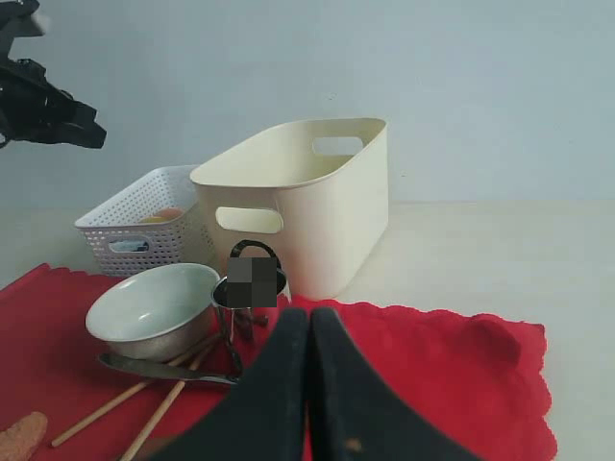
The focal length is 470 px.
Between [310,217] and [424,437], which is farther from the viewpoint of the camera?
[310,217]

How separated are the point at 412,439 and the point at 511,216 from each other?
562mm

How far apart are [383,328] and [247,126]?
387 mm

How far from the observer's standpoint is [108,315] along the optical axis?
426 mm

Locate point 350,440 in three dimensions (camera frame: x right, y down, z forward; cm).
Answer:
(0.6, 3.1, 6.4)

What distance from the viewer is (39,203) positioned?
0.852m

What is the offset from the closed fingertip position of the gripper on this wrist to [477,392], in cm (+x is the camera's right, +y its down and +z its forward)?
(11.4, 9.3, 19.8)

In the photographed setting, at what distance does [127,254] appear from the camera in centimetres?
54.5

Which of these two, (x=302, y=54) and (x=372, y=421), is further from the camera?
(x=302, y=54)

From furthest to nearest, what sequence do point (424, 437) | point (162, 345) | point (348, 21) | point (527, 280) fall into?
point (348, 21)
point (527, 280)
point (162, 345)
point (424, 437)

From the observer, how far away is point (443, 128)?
0.606 metres

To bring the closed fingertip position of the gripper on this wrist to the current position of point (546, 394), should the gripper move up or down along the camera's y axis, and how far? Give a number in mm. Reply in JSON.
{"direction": "down", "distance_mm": 93}

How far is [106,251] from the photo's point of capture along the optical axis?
551mm

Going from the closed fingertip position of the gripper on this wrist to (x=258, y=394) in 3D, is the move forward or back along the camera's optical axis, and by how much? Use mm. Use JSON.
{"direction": "back", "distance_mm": 43}

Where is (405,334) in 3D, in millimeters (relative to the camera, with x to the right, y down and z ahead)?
(80, 103, 380)

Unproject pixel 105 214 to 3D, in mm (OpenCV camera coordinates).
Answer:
(-249, 11, 591)

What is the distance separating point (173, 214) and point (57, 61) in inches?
11.73

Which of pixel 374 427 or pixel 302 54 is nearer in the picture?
pixel 374 427

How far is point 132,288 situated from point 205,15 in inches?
14.31

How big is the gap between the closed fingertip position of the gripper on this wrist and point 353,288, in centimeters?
38.2

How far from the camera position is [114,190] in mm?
795

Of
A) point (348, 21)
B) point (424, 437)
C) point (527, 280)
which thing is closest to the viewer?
point (424, 437)

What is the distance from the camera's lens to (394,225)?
0.603 metres

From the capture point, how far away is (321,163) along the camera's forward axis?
640 mm

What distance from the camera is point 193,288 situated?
46.2 cm

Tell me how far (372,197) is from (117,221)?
1.078 feet

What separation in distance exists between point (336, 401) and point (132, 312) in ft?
1.370
